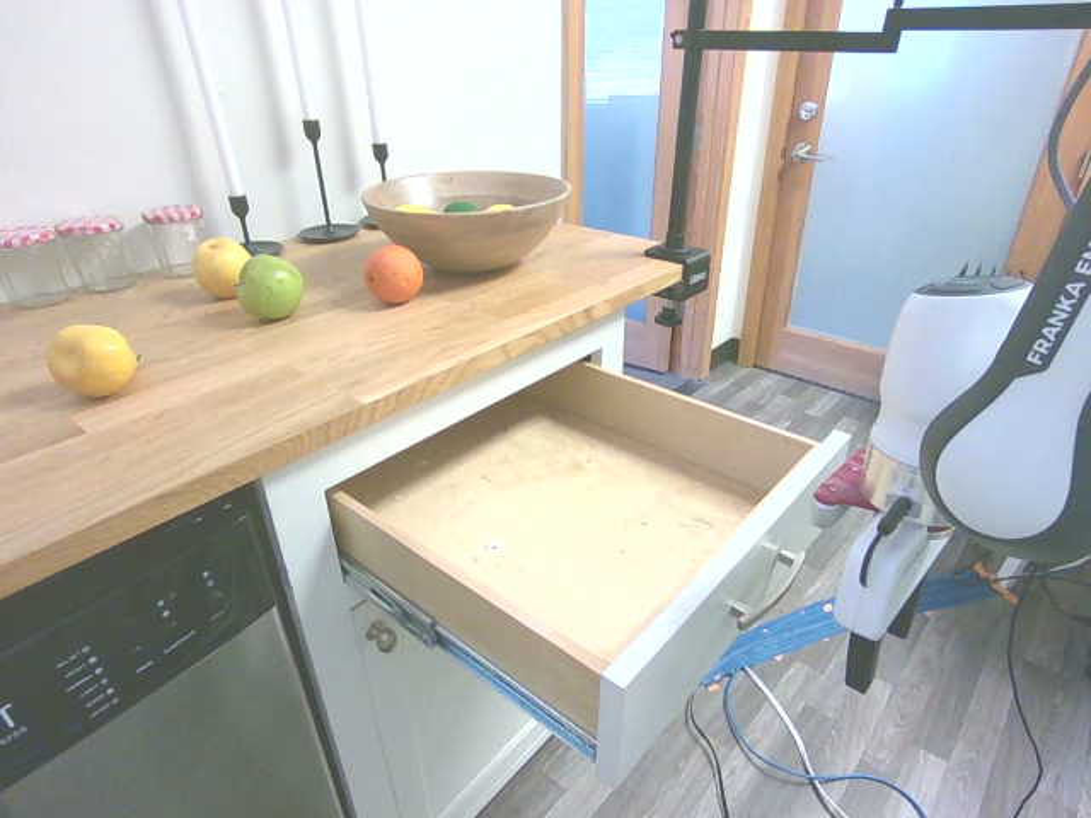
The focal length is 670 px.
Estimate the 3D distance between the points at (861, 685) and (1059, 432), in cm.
31.6
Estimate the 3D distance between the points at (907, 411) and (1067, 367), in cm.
14.2
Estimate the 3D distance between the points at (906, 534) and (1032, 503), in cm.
14.8
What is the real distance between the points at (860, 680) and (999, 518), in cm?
26.1
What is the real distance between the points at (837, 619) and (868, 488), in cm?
10.4
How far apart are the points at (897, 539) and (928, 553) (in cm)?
7.0
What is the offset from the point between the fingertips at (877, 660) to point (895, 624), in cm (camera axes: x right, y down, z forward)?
2.8, -2.6, 2.0
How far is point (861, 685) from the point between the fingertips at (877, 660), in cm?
4.9
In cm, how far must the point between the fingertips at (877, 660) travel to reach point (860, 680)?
5.1
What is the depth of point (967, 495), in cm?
37.7
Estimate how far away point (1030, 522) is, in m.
0.35
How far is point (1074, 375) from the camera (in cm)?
33.4
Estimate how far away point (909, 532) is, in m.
0.49
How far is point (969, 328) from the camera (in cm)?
43.5
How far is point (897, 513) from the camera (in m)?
0.48
